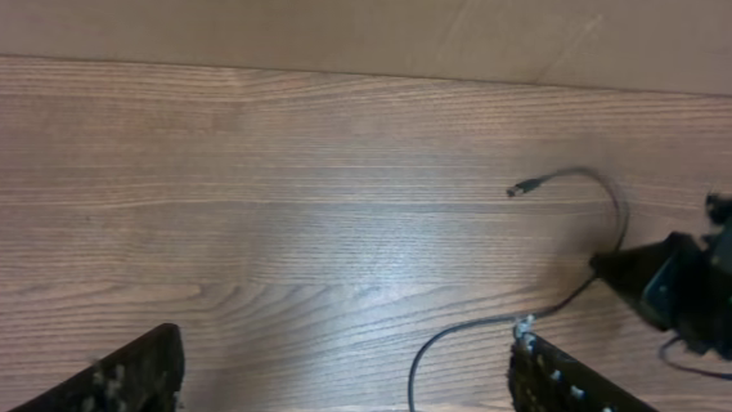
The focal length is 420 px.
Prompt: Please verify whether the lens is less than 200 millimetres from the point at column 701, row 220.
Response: No

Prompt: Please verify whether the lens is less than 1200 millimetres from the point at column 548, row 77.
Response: Yes

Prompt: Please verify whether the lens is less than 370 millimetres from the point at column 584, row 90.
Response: No

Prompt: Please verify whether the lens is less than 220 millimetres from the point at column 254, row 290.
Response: No

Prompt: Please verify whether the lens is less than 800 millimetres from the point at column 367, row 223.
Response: Yes

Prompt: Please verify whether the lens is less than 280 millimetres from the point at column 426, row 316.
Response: No

